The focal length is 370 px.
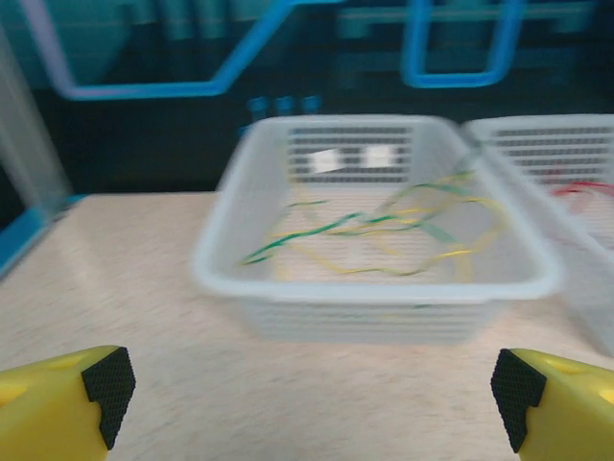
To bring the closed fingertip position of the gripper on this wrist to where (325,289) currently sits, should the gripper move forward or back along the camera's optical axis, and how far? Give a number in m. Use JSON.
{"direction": "forward", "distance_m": 0.149}

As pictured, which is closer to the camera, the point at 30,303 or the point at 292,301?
the point at 292,301

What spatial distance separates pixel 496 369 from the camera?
0.094m

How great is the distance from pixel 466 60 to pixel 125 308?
0.510m

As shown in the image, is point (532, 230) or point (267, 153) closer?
point (532, 230)

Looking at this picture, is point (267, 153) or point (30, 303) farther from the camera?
point (267, 153)

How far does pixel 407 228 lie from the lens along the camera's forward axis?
1.533 ft

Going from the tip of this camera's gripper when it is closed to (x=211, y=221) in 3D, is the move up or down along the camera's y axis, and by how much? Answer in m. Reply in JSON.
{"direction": "up", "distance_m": 0.041}

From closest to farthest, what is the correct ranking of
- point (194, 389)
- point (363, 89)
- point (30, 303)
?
point (194, 389)
point (30, 303)
point (363, 89)

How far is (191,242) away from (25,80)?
12.76 inches

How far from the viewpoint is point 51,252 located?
45.7cm

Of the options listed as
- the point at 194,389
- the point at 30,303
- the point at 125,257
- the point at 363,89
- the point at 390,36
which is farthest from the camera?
the point at 363,89

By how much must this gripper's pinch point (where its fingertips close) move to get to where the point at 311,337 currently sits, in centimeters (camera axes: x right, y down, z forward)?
(0.2, 5.8, 22.7)

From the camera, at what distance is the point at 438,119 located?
49.9 centimetres

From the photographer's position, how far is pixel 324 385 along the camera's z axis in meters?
0.302

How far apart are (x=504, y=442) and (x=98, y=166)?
61.0cm

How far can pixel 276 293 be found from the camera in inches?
9.48

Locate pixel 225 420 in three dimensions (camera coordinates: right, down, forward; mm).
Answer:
(-61, 143, 280)

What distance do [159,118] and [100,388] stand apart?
516mm

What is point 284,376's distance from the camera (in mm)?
310

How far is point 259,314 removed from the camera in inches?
11.25

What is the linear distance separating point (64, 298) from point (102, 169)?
257 millimetres

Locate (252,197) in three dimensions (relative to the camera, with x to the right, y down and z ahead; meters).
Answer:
(-0.059, -0.035, 0.405)

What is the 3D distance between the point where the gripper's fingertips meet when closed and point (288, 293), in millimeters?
148

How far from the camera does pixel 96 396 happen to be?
0.265 ft

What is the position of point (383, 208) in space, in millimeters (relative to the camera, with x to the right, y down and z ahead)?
(103, -28, 504)

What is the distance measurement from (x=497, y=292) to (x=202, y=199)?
0.429 m
